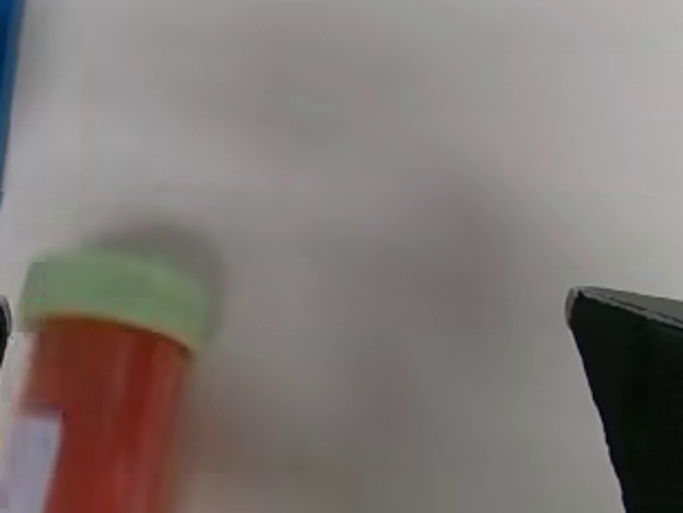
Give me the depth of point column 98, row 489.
Roughly 13.0 cm.

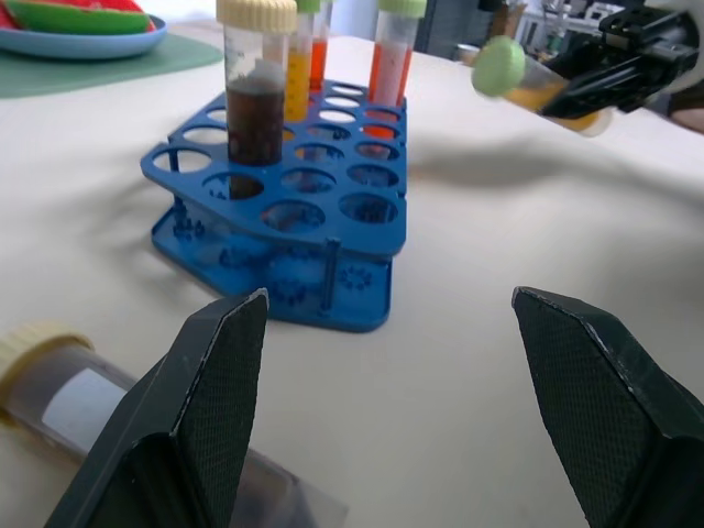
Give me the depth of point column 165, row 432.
Roughly 5.7 cm.

